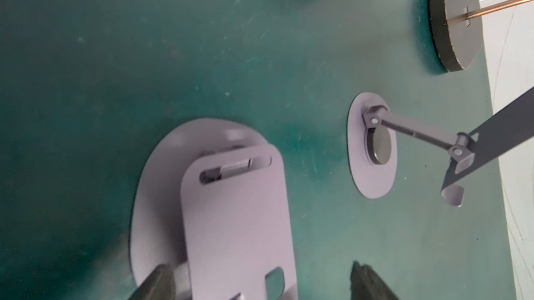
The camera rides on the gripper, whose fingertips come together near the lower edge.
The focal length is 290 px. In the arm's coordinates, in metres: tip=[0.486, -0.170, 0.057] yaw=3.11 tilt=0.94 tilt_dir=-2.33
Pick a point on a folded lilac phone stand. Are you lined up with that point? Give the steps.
Folded lilac phone stand: at (237, 227)
Going straight down, the gripper lands at: (219, 264)
Gap right in the picture ~ 0.009 m
Gap up in the picture ~ 0.011 m
Picture right, in the arm's axes = (cos(yaw), sin(yaw)) = (cos(3.11), sin(3.11)) = (-1.000, 0.032)
Picture up, in the arm's axes = (-sin(yaw), cos(yaw)) = (-0.032, -1.000)
Move = gap right * picture right + gap up * picture up = 0.009 * (-1.000, 0.032) + 0.011 * (-0.032, -1.000) = (-0.009, -0.011) m
Target = tip + move = (0.486, -0.170) + (-0.009, -0.011) = (0.477, -0.181) m
Distance to move = sqrt((-0.009)**2 + (-0.011)**2) = 0.014 m
Lined up (within 0.02 m)? 0.014 < 0.02, so yes
